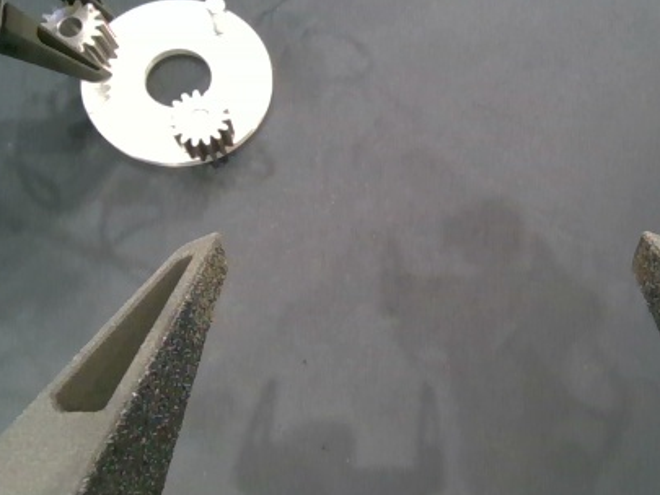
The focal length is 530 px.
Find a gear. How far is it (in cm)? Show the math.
Position in the image: (201, 121)
Edges: (174, 135), (228, 117)
Apparent size = sqrt((228 - 174)**2 + (135 - 117)**2) = 57 px
Real size ~ 3.8 cm
Distance from the camera = focal length * real size / apparent size = 530 * 3.8 / 57 = 35.3 cm
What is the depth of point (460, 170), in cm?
40.5
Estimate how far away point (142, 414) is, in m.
0.082
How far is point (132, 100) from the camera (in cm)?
38.7
